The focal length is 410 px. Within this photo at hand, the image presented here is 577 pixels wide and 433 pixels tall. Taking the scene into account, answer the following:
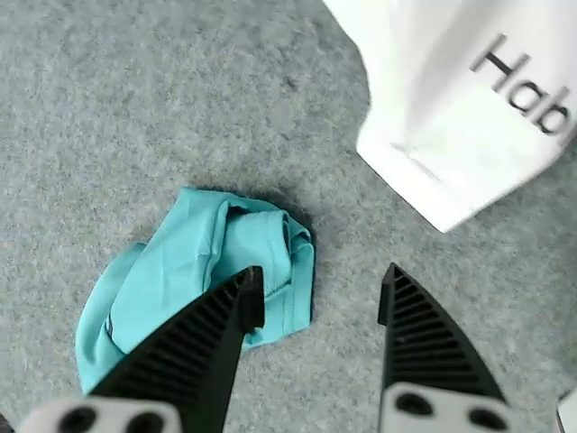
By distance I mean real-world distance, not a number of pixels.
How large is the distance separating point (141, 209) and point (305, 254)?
16.2 centimetres

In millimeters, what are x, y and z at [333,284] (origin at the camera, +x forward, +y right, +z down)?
(275, 37, 48)

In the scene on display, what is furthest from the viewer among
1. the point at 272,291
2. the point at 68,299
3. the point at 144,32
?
the point at 68,299

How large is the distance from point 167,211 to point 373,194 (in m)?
0.172

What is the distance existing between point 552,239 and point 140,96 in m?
0.296

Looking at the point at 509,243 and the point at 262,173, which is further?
the point at 262,173

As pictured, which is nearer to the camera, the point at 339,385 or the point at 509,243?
the point at 509,243

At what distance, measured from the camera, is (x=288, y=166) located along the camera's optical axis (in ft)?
0.903

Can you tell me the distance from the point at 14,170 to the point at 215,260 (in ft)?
1.018

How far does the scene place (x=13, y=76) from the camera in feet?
1.331

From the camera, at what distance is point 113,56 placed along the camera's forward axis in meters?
0.334

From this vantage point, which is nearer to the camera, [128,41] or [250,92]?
[250,92]

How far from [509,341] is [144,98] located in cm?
30.1

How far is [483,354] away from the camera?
0.778 feet

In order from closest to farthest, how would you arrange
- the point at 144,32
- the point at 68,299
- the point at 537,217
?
the point at 537,217 → the point at 144,32 → the point at 68,299

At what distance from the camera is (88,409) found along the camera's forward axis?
0.236 feet

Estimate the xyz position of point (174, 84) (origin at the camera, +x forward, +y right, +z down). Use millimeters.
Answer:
(309, -77, -96)

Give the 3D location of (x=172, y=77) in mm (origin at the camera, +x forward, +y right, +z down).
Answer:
(309, -79, -102)

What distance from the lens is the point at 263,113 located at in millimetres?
277

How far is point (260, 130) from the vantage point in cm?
28.1

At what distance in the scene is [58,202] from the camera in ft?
1.337

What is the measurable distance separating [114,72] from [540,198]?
0.315 m

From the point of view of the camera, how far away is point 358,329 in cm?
27.1
